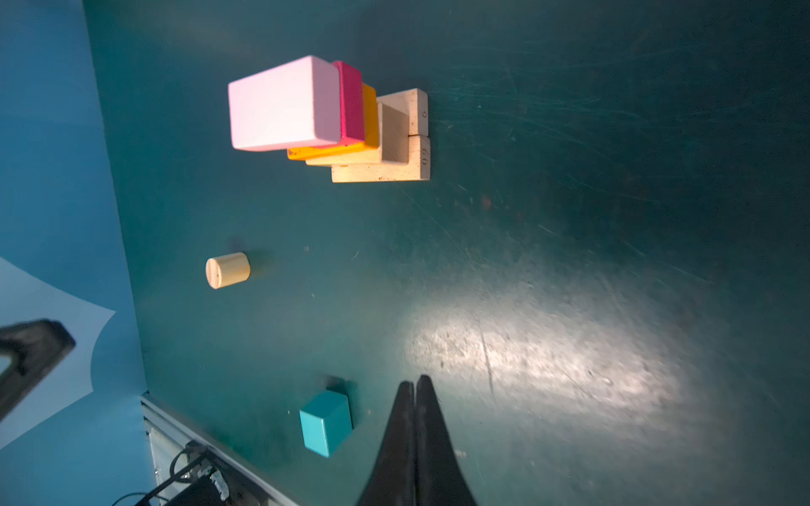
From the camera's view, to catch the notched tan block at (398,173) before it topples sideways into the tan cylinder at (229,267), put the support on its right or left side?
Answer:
left
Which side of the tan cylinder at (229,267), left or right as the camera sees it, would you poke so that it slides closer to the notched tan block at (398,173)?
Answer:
left
